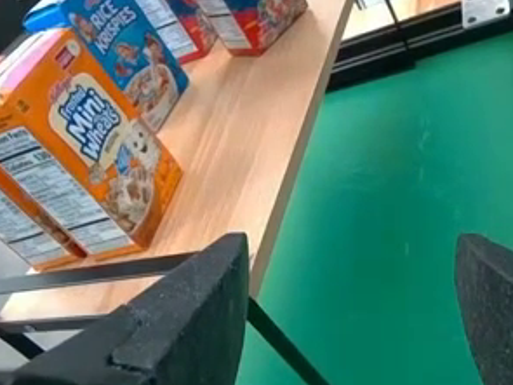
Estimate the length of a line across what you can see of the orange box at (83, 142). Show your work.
Physical span ≈ 7.9 cm
Endpoints: (33, 196), (124, 98)
Apparent span = √((124 − 33)² + (196 − 98)²) = 134 px
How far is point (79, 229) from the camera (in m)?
0.33
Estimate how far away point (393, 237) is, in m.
0.46
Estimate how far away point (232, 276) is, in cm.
8.9
